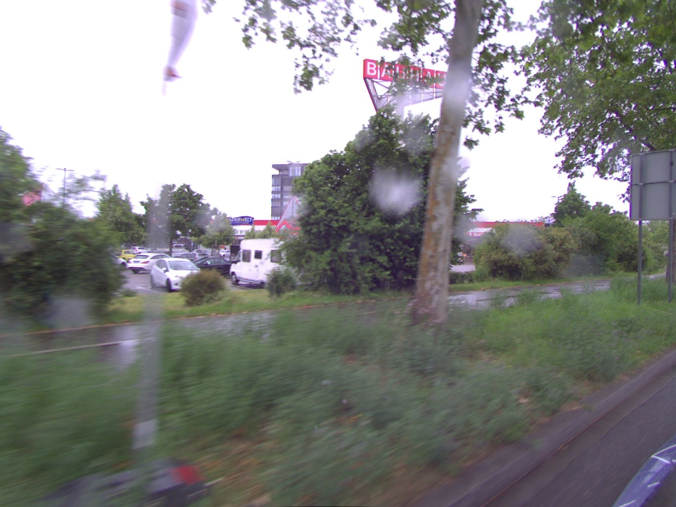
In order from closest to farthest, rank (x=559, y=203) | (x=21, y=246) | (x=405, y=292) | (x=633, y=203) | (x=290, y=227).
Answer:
(x=405, y=292), (x=21, y=246), (x=633, y=203), (x=290, y=227), (x=559, y=203)

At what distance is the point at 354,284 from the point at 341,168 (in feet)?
17.6

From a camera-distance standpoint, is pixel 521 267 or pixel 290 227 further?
pixel 521 267

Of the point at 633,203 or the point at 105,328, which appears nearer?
the point at 105,328

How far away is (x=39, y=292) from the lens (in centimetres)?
805

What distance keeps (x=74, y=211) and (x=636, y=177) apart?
13.7 m

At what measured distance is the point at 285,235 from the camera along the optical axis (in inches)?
572

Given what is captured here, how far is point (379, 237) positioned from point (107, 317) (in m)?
8.91

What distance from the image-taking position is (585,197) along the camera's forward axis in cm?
5257

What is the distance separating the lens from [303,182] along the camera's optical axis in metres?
17.2

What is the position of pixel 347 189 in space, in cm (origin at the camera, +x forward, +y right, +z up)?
(1600, 38, 234)

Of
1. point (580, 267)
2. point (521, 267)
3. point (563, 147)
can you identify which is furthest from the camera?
point (580, 267)

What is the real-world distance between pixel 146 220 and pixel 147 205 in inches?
48.2

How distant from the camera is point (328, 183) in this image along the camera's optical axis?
17.7 meters

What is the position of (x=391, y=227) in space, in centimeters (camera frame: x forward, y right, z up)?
(1465, 187, 89)

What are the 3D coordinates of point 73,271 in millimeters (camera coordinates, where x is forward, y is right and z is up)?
(8295, -5313, -344)

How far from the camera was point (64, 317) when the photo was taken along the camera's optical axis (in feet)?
27.7

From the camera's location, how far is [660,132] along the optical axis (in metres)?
18.7

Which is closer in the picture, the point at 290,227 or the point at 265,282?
the point at 265,282

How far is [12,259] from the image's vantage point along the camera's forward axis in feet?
25.4

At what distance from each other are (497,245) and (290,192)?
11.7m

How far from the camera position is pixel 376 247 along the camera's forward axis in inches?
579

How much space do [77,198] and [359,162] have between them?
10.9 meters
